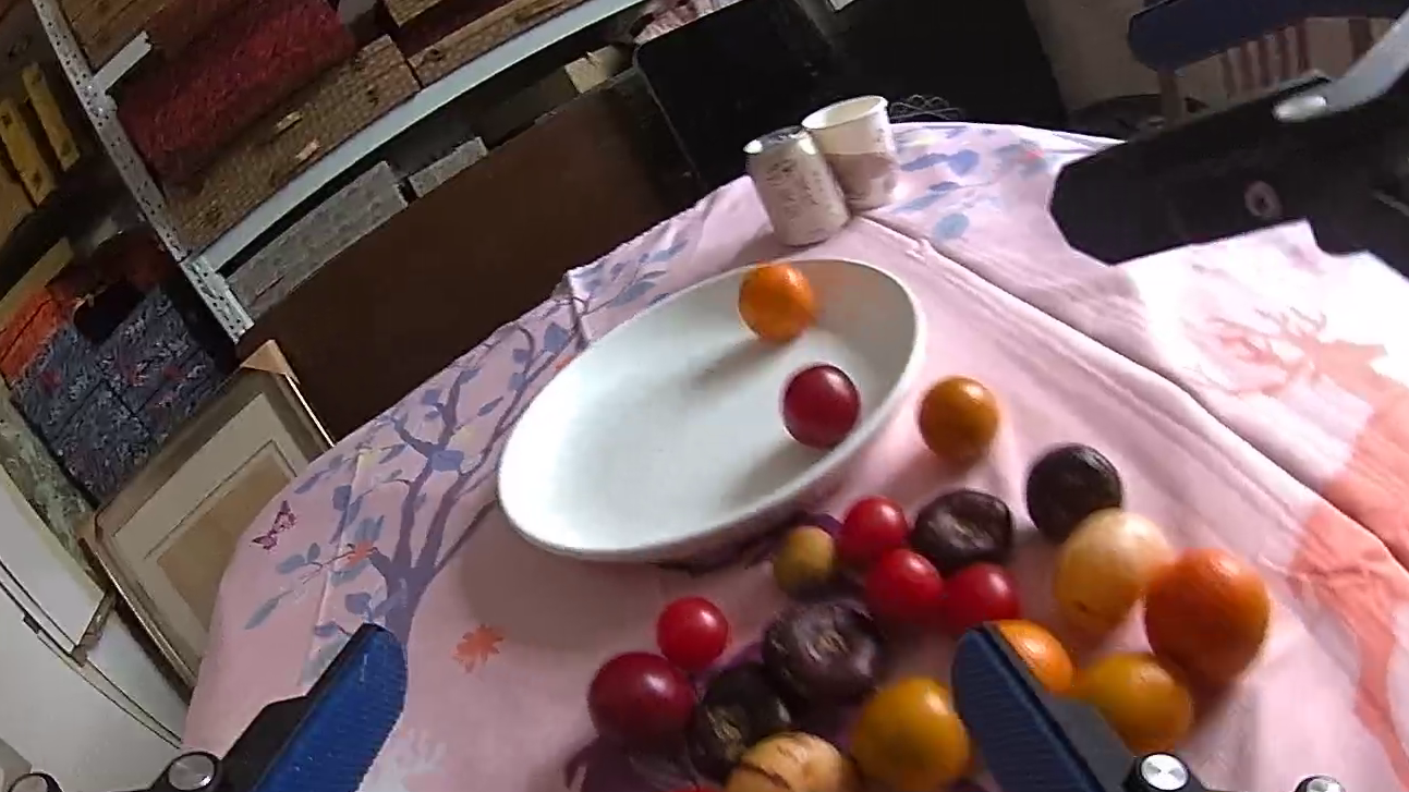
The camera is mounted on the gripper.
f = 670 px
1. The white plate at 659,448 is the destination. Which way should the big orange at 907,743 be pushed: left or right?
Left.
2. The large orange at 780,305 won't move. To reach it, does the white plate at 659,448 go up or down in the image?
Up.
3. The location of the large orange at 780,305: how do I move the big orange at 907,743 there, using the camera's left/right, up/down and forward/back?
Left: 0.3 centimeters, up: 17.2 centimeters, forward: 23.2 centimeters.
